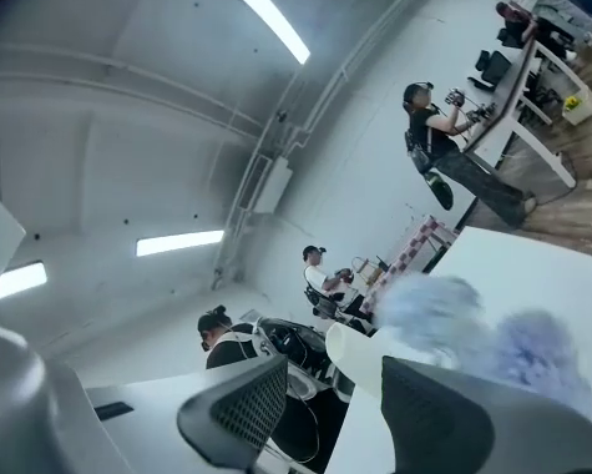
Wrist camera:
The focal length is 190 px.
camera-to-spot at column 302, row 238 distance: 3.59 m
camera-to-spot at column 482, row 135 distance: 0.93 m
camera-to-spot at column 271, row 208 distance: 3.50 m
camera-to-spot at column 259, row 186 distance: 3.04 m
